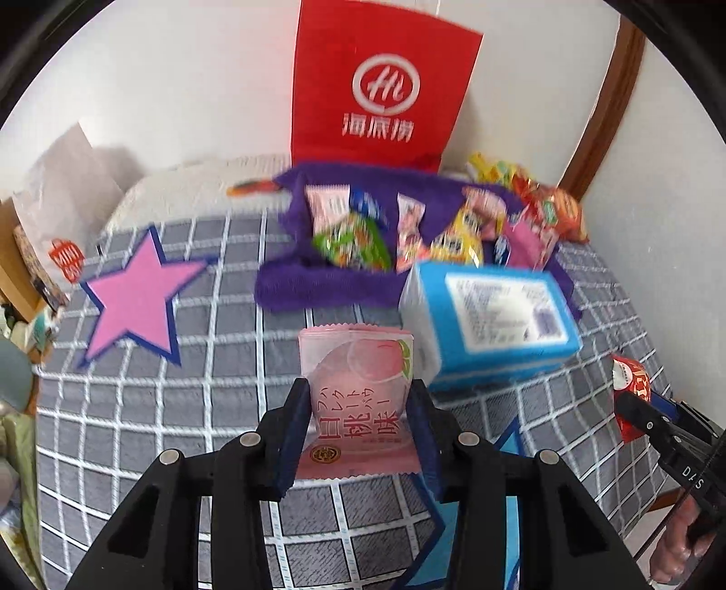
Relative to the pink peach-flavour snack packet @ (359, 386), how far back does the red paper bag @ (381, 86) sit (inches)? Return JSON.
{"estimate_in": 5.6}
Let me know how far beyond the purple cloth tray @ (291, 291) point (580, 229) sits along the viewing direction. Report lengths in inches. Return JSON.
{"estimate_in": 6.6}
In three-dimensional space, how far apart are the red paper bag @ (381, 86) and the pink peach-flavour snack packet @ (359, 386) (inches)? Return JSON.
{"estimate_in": 13.3}
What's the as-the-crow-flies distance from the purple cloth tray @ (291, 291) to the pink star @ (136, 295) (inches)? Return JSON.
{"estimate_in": 6.5}
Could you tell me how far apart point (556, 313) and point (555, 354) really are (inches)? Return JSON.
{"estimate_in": 1.5}
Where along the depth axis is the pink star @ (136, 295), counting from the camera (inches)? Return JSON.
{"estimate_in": 8.3}
